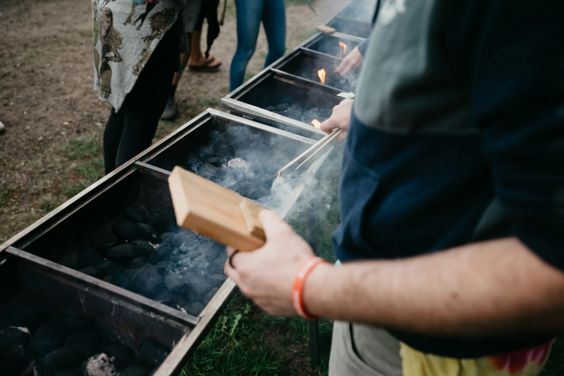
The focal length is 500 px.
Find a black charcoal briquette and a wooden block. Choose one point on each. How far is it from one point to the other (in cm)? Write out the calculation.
Black charcoal briquette: pixel (145, 281), depth ≈ 97.6 cm
Wooden block: pixel (215, 211), depth ≈ 65.4 cm
Gap in the image plane ≈ 23.4 cm
Depth gap = 97.6 − 65.4 = 32.2 cm
Total distance = √(gap in the image plane² + depth gap²) = √(23.4² + 32.2²) = 39.8 cm
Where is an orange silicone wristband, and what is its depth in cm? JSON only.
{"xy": [301, 284], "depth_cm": 59.2}
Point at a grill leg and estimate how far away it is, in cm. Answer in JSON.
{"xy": [315, 246], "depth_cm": 149.8}
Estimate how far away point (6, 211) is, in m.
1.77
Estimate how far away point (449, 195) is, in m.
0.58
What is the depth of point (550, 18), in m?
0.48
